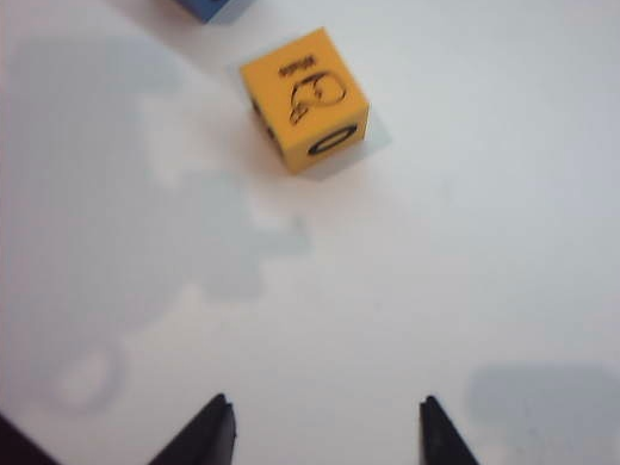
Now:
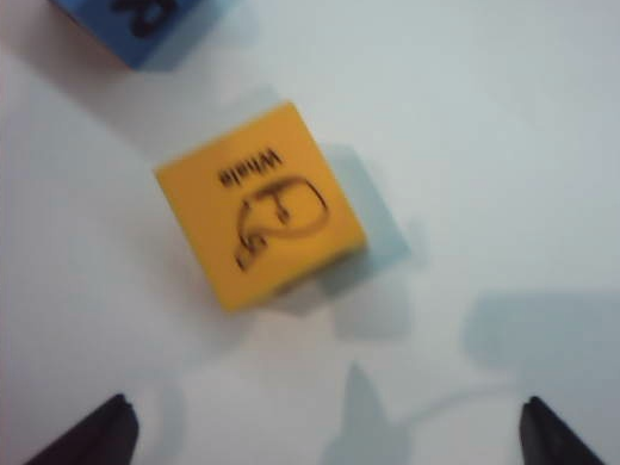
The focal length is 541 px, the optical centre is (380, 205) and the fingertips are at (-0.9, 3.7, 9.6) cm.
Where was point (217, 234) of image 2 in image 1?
[278, 103]
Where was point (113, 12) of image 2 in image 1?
out of view
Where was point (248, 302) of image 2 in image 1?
[296, 145]
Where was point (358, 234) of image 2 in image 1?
[364, 106]
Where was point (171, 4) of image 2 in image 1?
out of view
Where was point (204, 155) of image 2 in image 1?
[270, 58]
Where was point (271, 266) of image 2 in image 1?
[310, 123]
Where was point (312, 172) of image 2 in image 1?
[336, 68]
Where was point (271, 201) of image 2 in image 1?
[312, 85]
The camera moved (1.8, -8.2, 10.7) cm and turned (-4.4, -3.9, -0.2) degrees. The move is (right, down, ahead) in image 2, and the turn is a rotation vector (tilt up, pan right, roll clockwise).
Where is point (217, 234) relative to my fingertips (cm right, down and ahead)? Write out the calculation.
In image 1: (278, 103)
Lens distortion: small
Without the rotation = (278, 103) rotated by (4.4, 3.9, 0.2) degrees = (315, 60)
Shift in y = 60 - 234 = -174 px
Pixels from centre = 60 - 205 = -145 px
Depth = (focal length × move down - pixels from centre × move ahead) / shift = (541 × (-8.2) - (-145) × 10.7) / (-174) = (-4436.2 - (-1551.5)) / (-174) = -2884.7 / (-174) = 16.6 cm
Right of the camera = (x - centre x) × depth / focal length = (217 - 380) × 16.6 / 541 = -5.0 cm
Down from the camera = (y - centre y) × depth / focal length = (234 - 205) × 16.6 / 541 = 0.9 cm
From the fingertips = (right, down, depth) - fingertips = (-5.0, 0.9, 16.6) - (-0.9, 3.7, 9.6) = (-4.1, -2.8, 7.0) cm
Between the fingers? no
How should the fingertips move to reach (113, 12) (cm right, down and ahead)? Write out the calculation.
In image 1: out of view, so can't triangulate
Depth by eye ≈ 19.7 cm
Right of the camera = (x - centre x) × depth / focal length = (113 - 380) × 19.7 / 541 = -9.7 cm
Down from the camera = (y - centre y) × depth / focal length = (12 - 205) × 19.7 / 541 = -7.0 cm
From the fingertips = (right, down, depth) - fingertips = (-9.7, -7.0, 19.7) - (-0.9, 3.7, 9.6) = (-8.8, -10.7, 10.1) cm
Between the fingers? no
